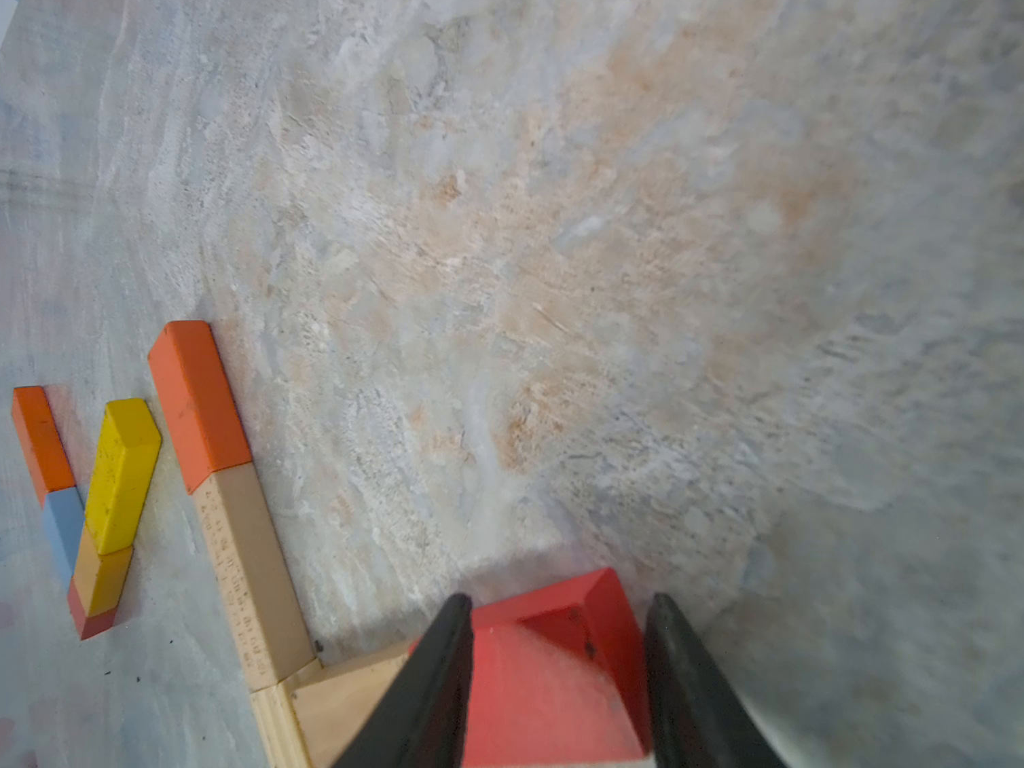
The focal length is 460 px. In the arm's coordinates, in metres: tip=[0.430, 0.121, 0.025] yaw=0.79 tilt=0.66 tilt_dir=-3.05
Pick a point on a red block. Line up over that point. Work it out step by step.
Red block: at (547, 665)
Spot straight below the gripper: (566, 620)
Gap right in the picture ≈ -0.004 m
Gap up in the picture ≈ -0.009 m
Picture right, in the arm's axes = (cos(yaw), sin(yaw)) = (cos(0.79), sin(0.79)) = (0.704, 0.710)
Picture up, in the arm's axes = (-sin(yaw), cos(yaw)) = (-0.710, 0.704)
Move = gap right * picture right + gap up * picture up = -0.004 * (0.704, 0.710) + (-0.009) * (-0.710, 0.704) = (0.004, -0.009) m
New position = tip + move = (0.430, 0.121) + (0.004, -0.009) = (0.434, 0.112) m
Length of the move = sqrt(0.004^2 + (-0.009)^2) = 0.010 m
Lined up before the move (within 0.02 m)? 0.010 < 0.02, so yes
